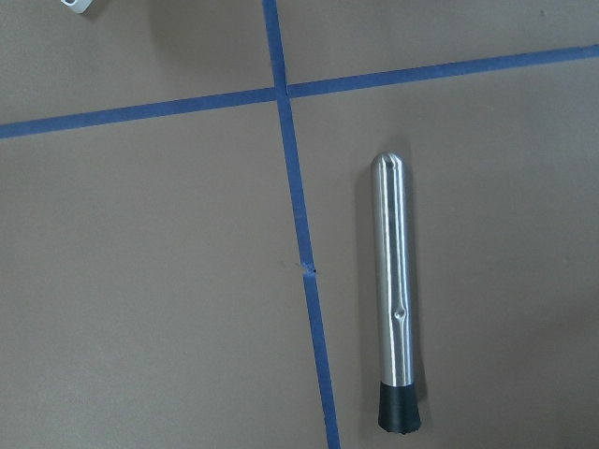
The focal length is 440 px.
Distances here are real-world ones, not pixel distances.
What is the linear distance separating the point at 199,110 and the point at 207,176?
0.048 meters

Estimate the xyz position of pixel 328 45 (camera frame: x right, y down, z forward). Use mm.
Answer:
(21, -135, 323)

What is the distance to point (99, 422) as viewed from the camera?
33.9cm

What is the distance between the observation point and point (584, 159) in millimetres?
341

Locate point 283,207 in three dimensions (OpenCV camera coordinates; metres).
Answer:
(-0.013, -0.015, 0.332)

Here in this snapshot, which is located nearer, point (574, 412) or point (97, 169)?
point (97, 169)

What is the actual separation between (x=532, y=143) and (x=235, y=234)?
9.46 inches

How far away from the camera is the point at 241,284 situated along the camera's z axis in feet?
1.100

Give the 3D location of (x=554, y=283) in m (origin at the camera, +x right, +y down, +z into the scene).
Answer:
(0.205, 0.046, 0.349)

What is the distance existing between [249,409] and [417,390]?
13.6cm

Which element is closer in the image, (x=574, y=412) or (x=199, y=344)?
(x=199, y=344)

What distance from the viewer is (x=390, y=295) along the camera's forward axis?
1.069ft

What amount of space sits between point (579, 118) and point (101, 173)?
1.209ft

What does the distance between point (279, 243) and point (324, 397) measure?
0.421 ft

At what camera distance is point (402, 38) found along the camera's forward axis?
1.069ft

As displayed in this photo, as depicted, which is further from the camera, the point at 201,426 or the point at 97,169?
the point at 201,426

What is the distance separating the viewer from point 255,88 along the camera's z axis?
1.060 ft

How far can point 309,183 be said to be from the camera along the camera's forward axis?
331mm

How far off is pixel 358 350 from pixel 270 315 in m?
0.076

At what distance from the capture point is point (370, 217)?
0.336m

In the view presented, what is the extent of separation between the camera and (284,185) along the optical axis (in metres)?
0.331
